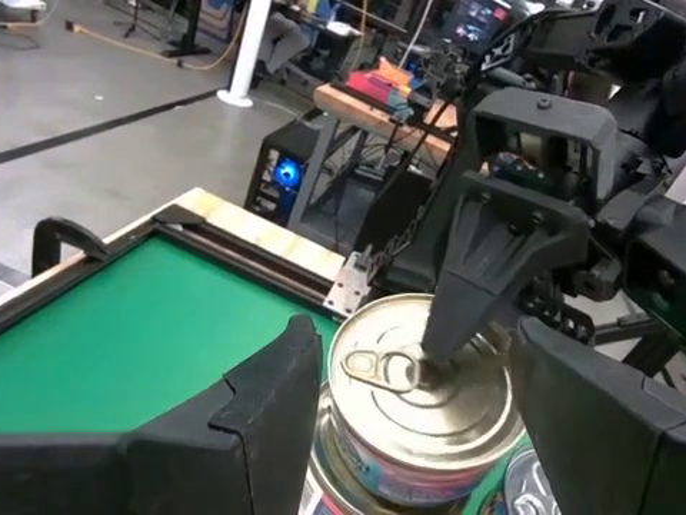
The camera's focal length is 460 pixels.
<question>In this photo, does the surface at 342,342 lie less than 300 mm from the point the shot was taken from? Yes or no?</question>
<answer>Yes</answer>
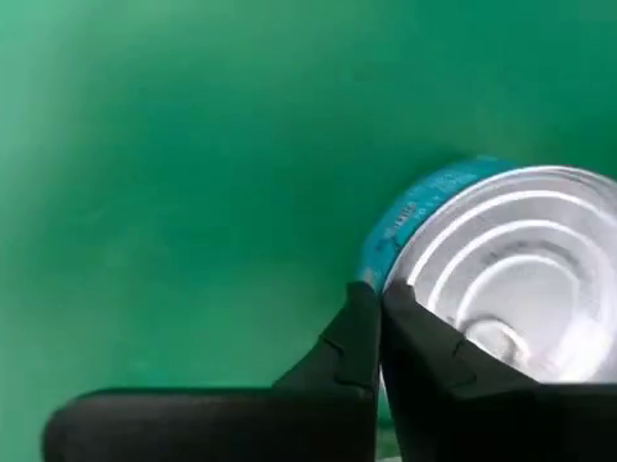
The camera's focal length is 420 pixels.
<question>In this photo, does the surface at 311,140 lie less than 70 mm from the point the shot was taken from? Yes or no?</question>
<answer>No</answer>
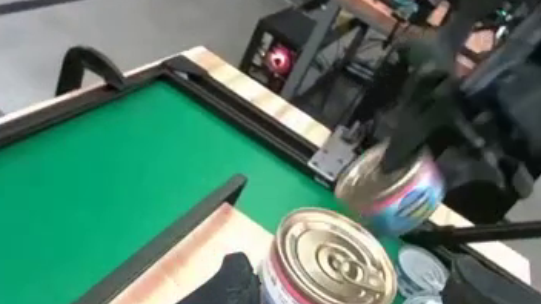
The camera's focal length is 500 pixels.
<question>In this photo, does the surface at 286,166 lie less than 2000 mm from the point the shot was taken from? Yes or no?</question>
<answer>Yes</answer>
